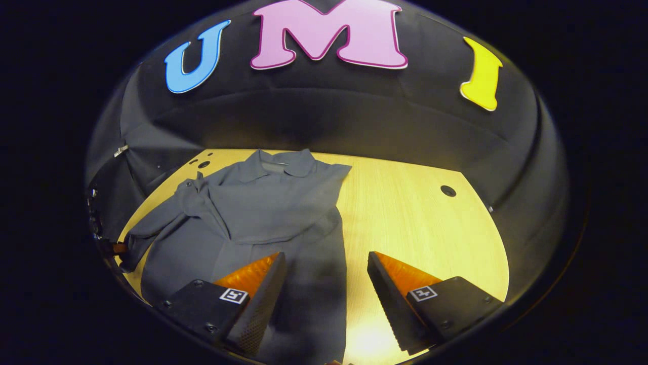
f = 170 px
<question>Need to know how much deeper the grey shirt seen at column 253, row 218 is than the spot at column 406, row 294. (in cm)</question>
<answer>22.7</answer>
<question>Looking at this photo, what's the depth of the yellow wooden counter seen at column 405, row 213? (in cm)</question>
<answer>32.7</answer>
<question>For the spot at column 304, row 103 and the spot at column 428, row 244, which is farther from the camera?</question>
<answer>spot at column 304, row 103</answer>
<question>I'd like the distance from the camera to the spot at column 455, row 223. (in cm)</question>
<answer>28.5</answer>
